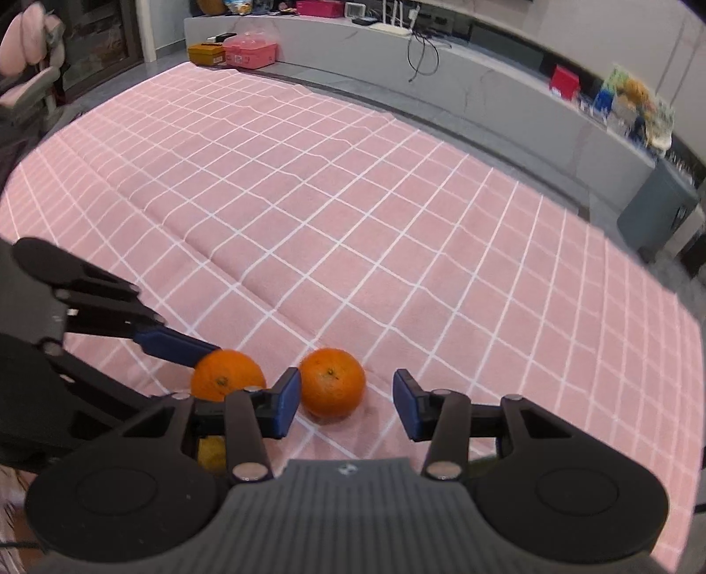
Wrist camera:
Of point (166, 347) and point (279, 345), the one sitting further away is point (279, 345).
Measured from the camera, point (452, 143) is 1183 millimeters away.
The 3D distance between point (439, 377) and point (434, 202) comes to 188 millimeters.
